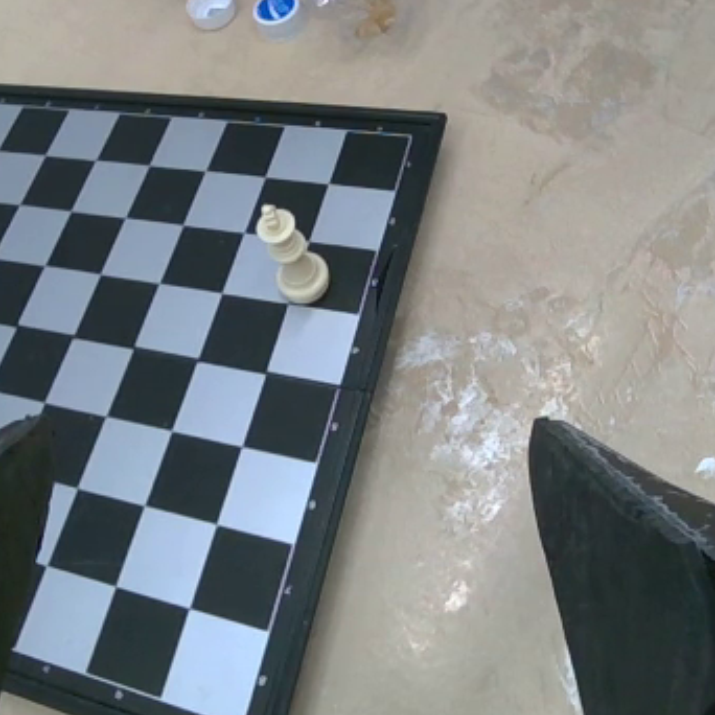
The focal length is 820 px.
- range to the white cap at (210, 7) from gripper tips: 44.3 centimeters
